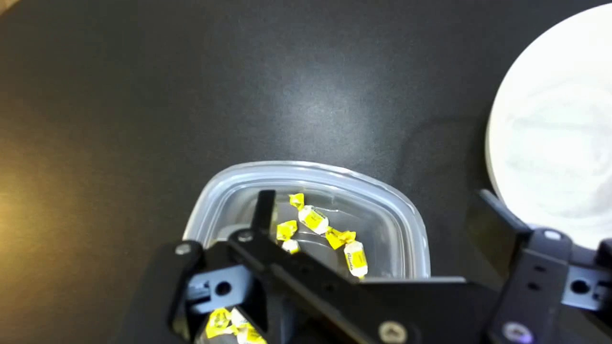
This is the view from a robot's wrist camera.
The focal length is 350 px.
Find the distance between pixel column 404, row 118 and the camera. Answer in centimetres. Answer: In camera coordinates, pixel column 404, row 118 has a depth of 29 cm.
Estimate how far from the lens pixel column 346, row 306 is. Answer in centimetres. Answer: The camera sees pixel column 346, row 306 at a depth of 8 cm.
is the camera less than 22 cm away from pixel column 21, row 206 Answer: no
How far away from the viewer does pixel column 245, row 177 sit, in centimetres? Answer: The z-distance from the camera to pixel column 245, row 177 is 26 cm.
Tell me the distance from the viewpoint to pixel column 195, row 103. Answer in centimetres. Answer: The distance from the camera to pixel column 195, row 103 is 32 cm.
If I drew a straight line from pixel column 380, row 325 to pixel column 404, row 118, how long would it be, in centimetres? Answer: The distance separating pixel column 380, row 325 and pixel column 404, row 118 is roughly 24 cm.
